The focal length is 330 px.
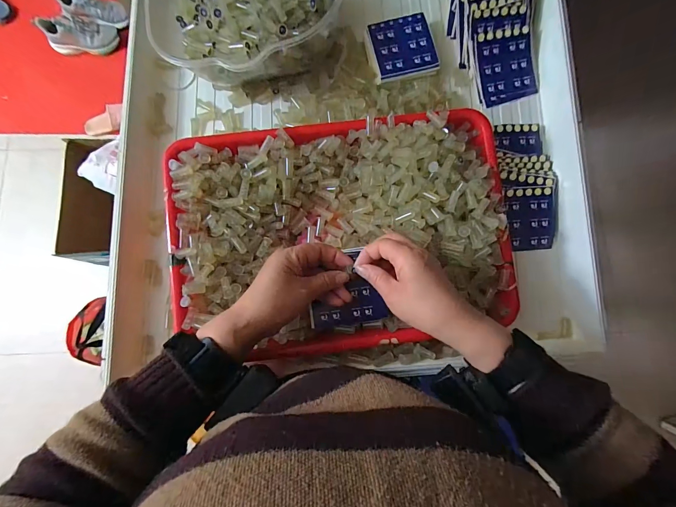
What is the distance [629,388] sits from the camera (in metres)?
1.702

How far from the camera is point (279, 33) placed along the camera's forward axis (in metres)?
0.362

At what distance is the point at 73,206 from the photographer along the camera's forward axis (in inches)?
40.47

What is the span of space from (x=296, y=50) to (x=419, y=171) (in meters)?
0.198

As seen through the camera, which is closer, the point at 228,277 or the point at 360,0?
the point at 228,277

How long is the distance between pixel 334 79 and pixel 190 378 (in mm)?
397

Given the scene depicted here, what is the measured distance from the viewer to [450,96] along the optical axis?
0.429 m

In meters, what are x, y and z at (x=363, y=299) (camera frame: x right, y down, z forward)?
(0.030, 0.054, 0.380)

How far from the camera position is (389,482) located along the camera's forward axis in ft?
0.560

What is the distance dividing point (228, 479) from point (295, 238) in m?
0.274

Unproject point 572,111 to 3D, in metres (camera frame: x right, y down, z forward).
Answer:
(0.295, -0.178, 0.408)

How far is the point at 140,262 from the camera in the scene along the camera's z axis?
0.412 metres

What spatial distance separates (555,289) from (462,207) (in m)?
0.183

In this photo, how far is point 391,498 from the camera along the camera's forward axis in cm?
16.3

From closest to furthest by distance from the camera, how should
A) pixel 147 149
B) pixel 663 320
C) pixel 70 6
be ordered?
pixel 147 149
pixel 70 6
pixel 663 320

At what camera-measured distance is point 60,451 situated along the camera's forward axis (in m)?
0.237

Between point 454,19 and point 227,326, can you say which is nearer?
point 227,326

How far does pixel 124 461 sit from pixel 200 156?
0.983 feet

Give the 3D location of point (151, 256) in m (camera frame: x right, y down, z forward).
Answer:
(-0.243, 0.004, 0.423)

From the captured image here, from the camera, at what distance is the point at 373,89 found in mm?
419

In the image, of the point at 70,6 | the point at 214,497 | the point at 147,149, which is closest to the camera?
the point at 214,497

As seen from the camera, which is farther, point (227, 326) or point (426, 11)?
point (426, 11)

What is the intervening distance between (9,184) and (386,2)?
175.4 centimetres
